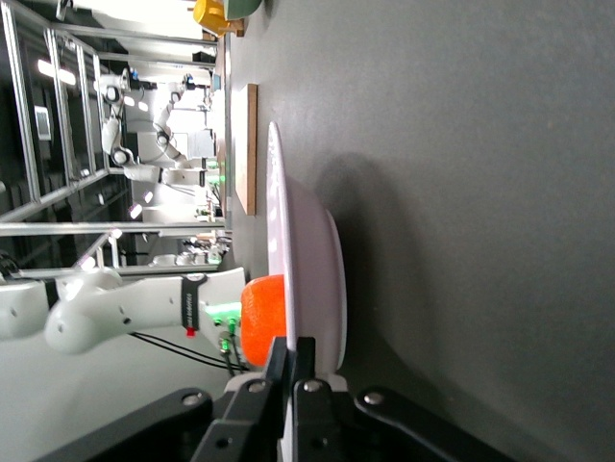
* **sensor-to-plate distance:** 7.0 in
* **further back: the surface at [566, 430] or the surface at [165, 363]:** The surface at [165, 363]
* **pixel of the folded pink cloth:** Not in the image
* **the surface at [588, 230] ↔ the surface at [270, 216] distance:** 9.8 in
